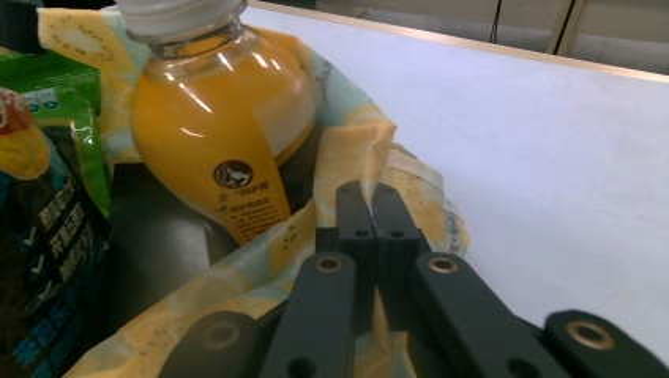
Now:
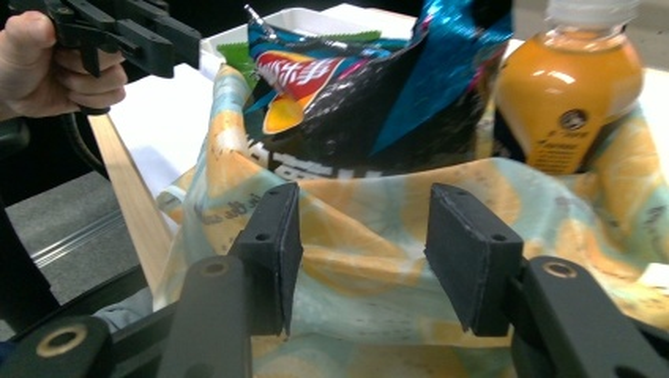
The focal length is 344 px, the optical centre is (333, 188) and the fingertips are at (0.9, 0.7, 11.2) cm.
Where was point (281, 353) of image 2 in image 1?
out of view
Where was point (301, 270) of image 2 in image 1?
out of view
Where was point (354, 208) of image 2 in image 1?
out of view
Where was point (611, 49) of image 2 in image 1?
[237, 59]
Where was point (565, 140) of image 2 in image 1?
[248, 198]
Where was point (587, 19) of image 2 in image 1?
[181, 26]
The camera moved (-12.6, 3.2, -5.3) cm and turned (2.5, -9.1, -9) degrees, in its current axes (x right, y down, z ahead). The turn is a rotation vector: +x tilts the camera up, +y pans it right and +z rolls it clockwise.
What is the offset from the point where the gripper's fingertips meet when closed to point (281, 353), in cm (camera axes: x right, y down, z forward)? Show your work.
In image 1: out of view, so can't triangulate
Depth: about 16.8 cm
Right of the camera = (x - centre x) * depth / focal length = (281 - 333) * 16.8 / 344 = -2.5 cm
Down from the camera = (y - centre y) * depth / focal length = (353 - 188) * 16.8 / 344 = 8.1 cm
From the fingertips = (right, down, depth) - fingertips = (-2.5, 8.1, 16.8) - (0.9, 0.7, 11.2) = (-3.4, 7.4, 5.6) cm
If I closed now, would that point be between the fingertips? no
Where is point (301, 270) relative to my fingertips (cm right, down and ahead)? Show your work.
In image 1: out of view, so can't triangulate
Depth: about 13.8 cm
Right of the camera = (x - centre x) * depth / focal length = (301 - 333) * 13.8 / 344 = -1.3 cm
Down from the camera = (y - centre y) * depth / focal length = (270 - 188) * 13.8 / 344 = 3.3 cm
From the fingertips = (right, down, depth) - fingertips = (-1.3, 3.3, 13.8) - (0.9, 0.7, 11.2) = (-2.2, 2.6, 2.6) cm
If I closed now, would that point be between the fingertips? no
